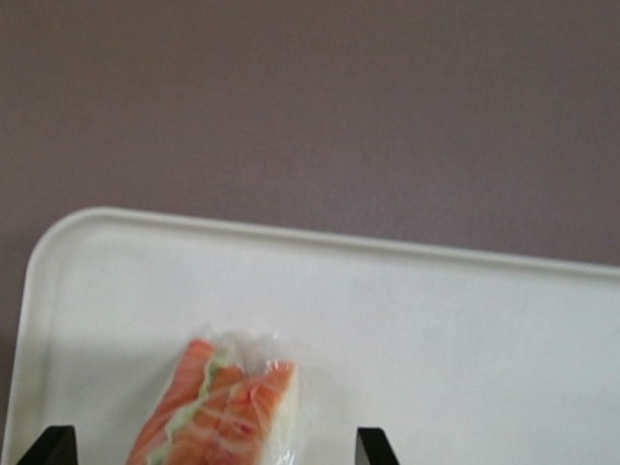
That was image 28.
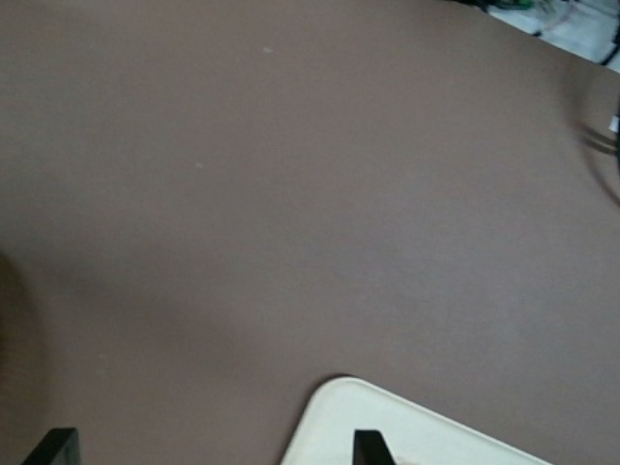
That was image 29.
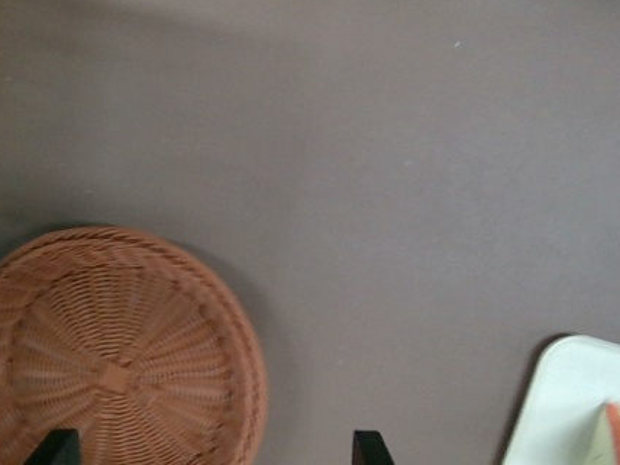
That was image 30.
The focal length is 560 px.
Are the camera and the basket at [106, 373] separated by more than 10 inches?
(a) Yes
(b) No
a
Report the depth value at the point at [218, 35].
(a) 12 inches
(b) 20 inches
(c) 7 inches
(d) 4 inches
b
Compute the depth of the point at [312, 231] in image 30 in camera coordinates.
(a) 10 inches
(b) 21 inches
b
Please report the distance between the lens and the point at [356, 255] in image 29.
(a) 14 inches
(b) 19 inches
b
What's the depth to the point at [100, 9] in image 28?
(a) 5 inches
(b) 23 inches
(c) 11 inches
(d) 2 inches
c
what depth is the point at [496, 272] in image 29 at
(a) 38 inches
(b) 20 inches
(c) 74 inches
b
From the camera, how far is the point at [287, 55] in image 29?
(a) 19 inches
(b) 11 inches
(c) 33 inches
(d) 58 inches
a
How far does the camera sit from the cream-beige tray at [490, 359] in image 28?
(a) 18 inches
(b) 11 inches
b
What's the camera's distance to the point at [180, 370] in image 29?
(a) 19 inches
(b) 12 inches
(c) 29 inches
a
